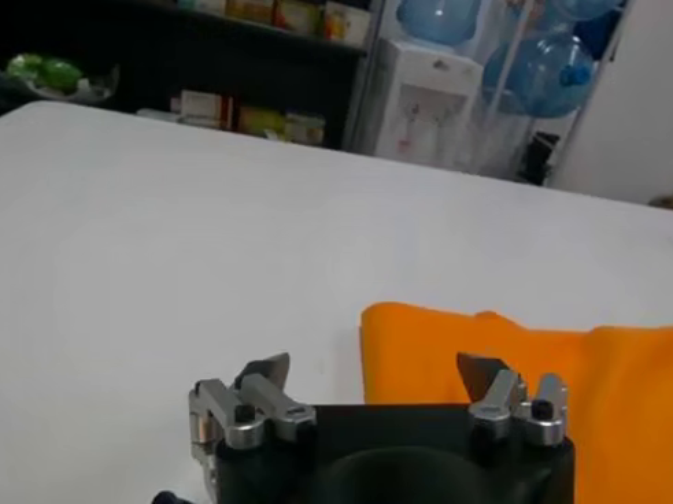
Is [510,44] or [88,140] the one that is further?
[510,44]

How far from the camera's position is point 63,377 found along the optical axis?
231 mm

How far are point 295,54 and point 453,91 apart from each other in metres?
0.600

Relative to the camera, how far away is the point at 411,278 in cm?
37.8

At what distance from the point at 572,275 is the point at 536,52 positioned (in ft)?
4.241

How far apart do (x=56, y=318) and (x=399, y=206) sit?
13.66 inches

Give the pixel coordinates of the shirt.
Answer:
(573,396)

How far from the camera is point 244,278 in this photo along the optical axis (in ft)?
1.090

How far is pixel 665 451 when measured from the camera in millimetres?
255

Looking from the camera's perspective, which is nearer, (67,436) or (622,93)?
(67,436)

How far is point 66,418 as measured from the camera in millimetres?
212

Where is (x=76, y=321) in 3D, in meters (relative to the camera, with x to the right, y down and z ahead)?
(-0.150, 0.040, 0.265)

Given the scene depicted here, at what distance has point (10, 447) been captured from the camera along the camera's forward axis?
195mm

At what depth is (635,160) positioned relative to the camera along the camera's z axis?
6.736 feet

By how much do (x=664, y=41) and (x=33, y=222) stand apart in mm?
2286

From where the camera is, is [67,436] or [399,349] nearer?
[67,436]

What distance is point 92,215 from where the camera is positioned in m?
0.365

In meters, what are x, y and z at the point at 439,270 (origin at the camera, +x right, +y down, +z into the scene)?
(0.092, 0.017, 0.401)
